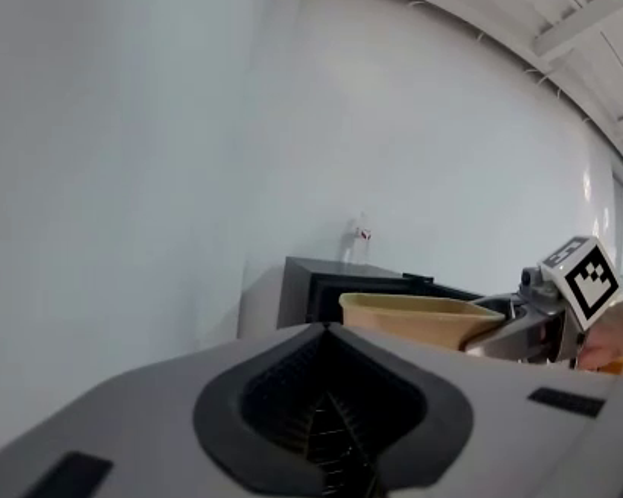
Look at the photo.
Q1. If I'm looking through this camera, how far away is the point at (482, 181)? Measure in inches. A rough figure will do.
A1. 43

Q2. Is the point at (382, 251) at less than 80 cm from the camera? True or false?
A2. False

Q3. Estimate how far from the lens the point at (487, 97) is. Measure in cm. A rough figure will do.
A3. 105

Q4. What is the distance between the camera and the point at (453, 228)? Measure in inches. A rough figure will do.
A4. 43

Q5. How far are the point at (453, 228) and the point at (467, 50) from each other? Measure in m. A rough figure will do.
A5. 1.25

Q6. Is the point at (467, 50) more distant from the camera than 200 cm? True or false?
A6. False

